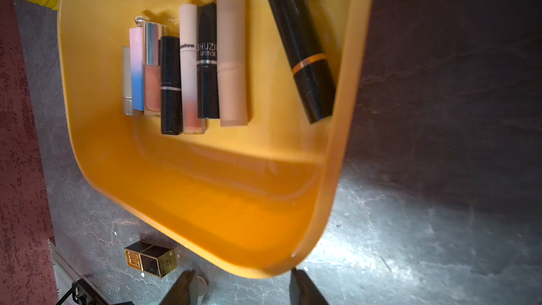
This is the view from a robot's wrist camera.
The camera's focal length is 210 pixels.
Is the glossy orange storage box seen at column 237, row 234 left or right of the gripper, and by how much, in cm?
0.3 to the left

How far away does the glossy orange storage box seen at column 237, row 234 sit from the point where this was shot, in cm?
13.7

